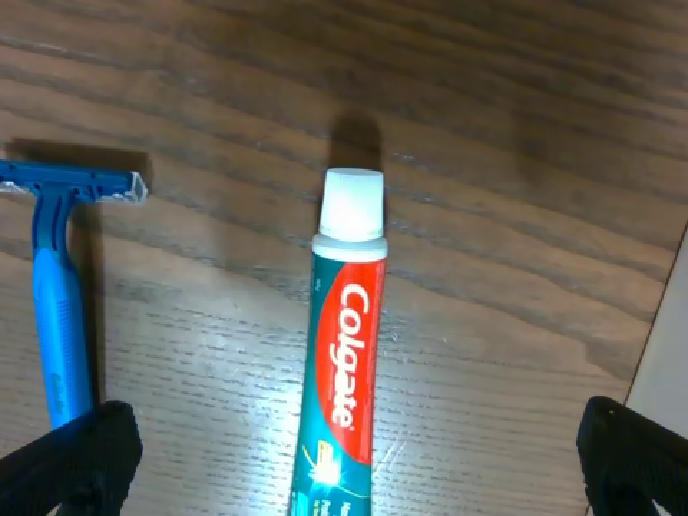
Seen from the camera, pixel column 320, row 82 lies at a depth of 5.3 inches.
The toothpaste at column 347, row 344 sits 5.2 inches from the camera.
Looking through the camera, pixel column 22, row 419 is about 6.3 inches away.
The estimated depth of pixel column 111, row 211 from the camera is 5.6 inches.
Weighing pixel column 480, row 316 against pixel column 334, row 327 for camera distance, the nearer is pixel column 334, row 327.
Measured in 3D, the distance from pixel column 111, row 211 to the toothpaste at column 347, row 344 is 3.3 inches.
